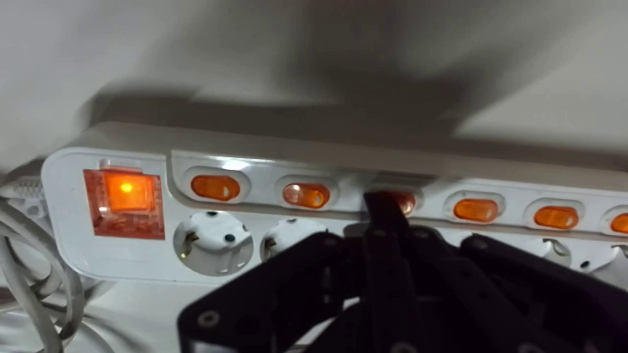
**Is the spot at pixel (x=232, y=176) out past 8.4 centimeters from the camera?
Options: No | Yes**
Yes

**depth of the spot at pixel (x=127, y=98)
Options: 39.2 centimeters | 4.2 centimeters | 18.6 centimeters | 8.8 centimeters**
18.6 centimeters

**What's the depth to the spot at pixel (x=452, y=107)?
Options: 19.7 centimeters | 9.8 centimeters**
19.7 centimeters

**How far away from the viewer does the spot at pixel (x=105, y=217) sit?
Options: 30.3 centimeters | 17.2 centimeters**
17.2 centimeters

